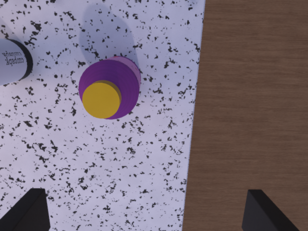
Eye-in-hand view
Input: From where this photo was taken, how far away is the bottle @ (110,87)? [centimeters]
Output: 16.6 cm
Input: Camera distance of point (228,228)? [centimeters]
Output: 140.2 cm
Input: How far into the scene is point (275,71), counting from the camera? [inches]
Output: 42.3 in
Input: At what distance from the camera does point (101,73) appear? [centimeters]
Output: 18.5 cm
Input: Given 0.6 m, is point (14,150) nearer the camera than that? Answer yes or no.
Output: Yes
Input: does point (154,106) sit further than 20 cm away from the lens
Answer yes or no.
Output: Yes
